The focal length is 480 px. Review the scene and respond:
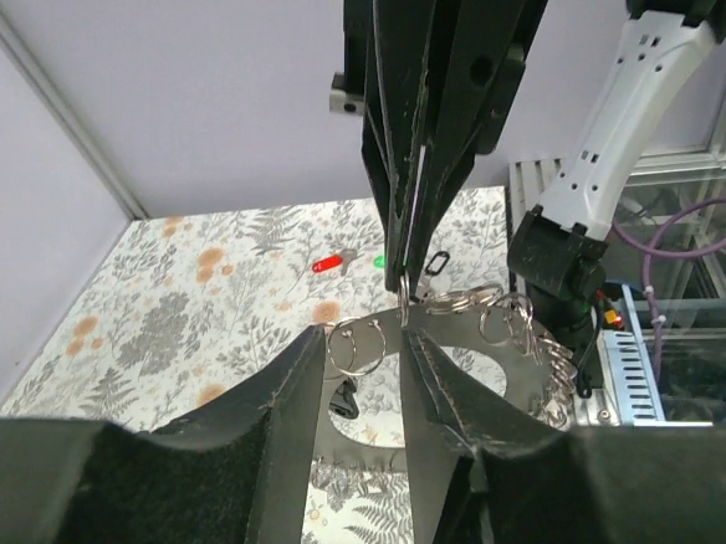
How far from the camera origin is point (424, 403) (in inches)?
3.87

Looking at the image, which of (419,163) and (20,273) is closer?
(419,163)

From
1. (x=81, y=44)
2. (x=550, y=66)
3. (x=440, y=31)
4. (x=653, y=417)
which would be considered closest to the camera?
(x=440, y=31)

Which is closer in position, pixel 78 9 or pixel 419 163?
pixel 419 163

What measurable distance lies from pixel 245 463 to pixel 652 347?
22.75 inches

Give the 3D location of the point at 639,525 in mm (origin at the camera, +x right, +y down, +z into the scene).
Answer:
(17, 16, 29)

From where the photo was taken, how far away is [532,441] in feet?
0.219

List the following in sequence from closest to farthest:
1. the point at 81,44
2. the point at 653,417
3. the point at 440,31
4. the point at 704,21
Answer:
the point at 440,31 → the point at 704,21 → the point at 653,417 → the point at 81,44

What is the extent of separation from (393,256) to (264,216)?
710mm

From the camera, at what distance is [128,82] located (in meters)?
0.787

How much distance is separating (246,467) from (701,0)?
0.485 m

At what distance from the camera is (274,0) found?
66.4cm

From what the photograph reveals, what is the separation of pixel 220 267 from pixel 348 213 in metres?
0.226

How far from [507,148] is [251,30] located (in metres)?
0.428

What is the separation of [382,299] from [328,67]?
0.358 m

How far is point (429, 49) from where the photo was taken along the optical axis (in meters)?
0.158

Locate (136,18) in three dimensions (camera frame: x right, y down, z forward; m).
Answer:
(-0.332, -0.372, 0.709)

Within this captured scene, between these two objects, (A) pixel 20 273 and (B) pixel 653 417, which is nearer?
(B) pixel 653 417

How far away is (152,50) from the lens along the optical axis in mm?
742

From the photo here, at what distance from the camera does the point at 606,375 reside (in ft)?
1.647

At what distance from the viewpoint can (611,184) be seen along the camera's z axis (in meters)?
0.434

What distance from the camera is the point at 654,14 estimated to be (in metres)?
0.400

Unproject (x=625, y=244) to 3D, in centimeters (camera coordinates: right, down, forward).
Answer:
(34.9, -3.7, 63.1)
